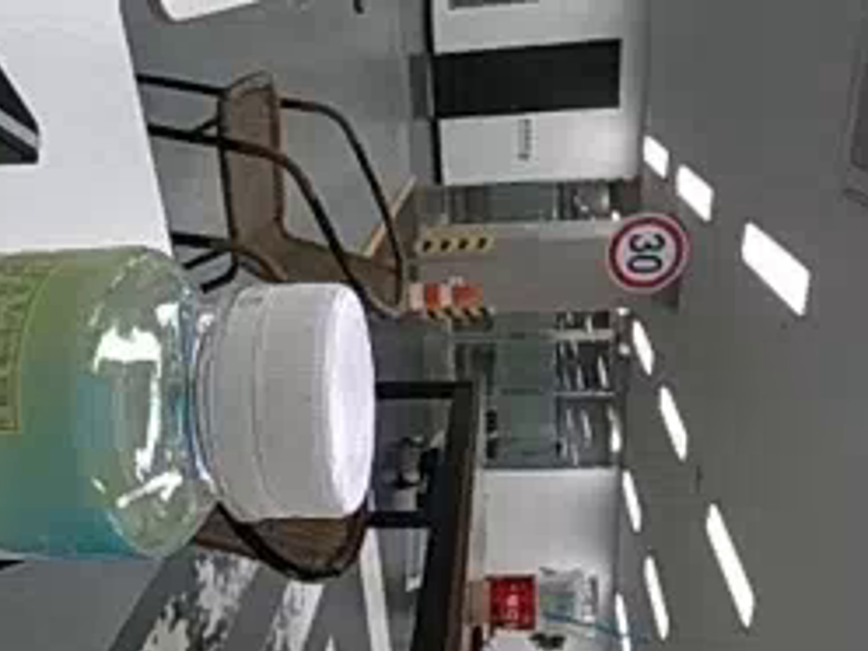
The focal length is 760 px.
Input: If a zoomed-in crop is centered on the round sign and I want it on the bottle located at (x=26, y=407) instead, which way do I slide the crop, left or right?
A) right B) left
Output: B
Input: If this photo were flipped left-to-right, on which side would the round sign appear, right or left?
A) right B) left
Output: B
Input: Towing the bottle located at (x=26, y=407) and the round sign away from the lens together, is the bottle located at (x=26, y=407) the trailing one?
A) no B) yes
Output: B
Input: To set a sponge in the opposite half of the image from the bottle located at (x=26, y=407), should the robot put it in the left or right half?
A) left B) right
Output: B
